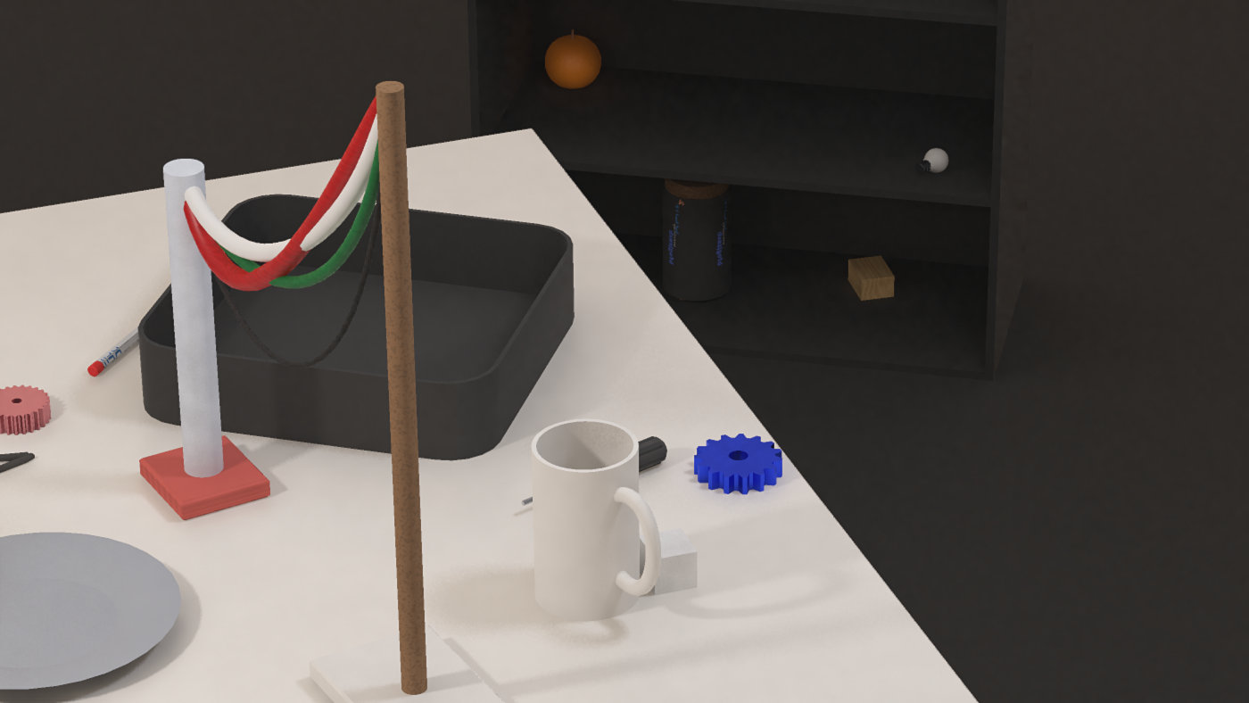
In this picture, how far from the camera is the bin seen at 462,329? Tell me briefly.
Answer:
Roughly 9.8 ft from the viewpoint.
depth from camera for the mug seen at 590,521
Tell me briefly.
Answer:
I'd estimate 8.6 ft.
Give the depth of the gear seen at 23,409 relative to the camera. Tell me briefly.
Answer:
Approximately 9.4 ft.
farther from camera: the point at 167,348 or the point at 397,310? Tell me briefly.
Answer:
It's the point at 167,348.
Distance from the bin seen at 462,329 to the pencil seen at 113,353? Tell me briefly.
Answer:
Approximately 0.8 ft.
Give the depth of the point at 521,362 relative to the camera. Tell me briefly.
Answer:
About 9.4 ft.
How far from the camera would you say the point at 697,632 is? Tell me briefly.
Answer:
Looks like 8.6 ft.
